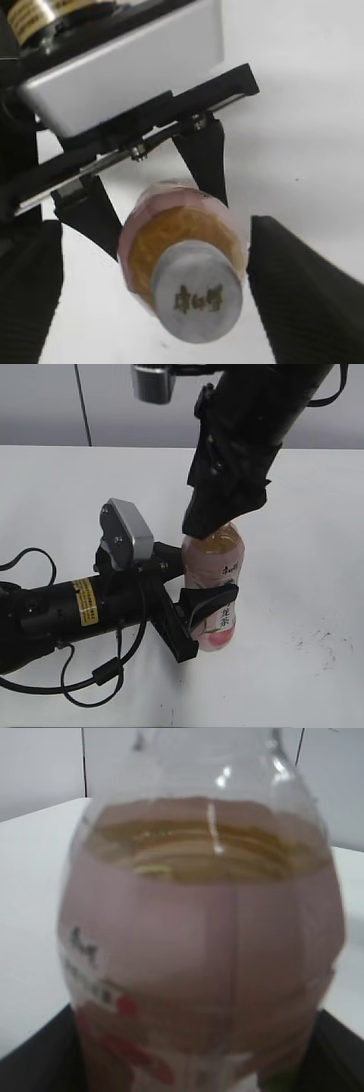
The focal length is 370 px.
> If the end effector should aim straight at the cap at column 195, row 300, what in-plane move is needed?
right by 12 millimeters; down by 13 millimeters
